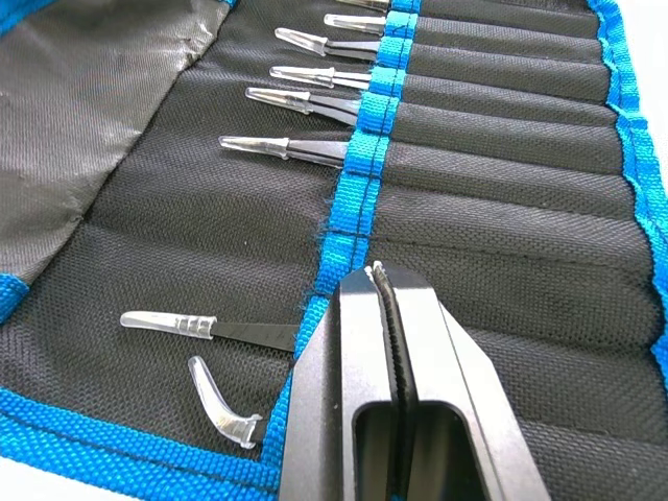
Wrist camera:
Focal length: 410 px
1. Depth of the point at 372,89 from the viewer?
14.0 cm, roughly.
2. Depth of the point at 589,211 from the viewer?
11.3 cm, roughly.
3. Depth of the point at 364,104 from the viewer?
13.4 cm, roughly.
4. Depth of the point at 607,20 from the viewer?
16.0 cm, roughly.
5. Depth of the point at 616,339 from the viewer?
9.5 cm, roughly.
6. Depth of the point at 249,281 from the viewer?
10.5 cm, roughly.
